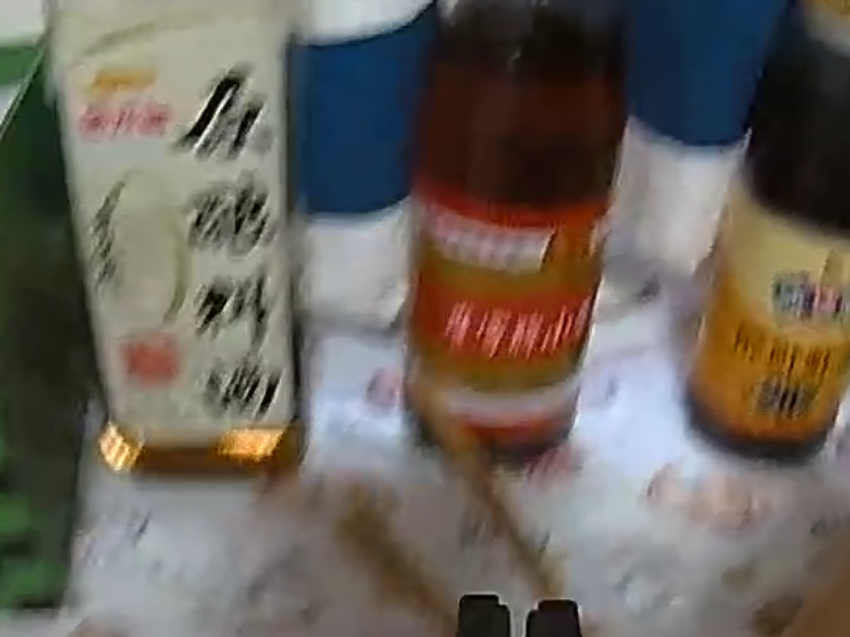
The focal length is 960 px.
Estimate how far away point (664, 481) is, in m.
0.33
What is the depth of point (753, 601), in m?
0.36
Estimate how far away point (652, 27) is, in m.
0.28
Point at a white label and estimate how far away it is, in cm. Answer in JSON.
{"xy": [174, 120], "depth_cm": 22.9}
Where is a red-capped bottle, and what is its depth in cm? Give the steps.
Position in the image: (521, 113)
Edges: (437, 37), (623, 66)
Size in the image = sqrt((623 - 437)^2 + (66 - 37)^2) = 188 px
Actual size: about 5.3 cm
Depth = focal length * actual size / size in the image = 960 * 5.3 / 188 = 27.1 cm
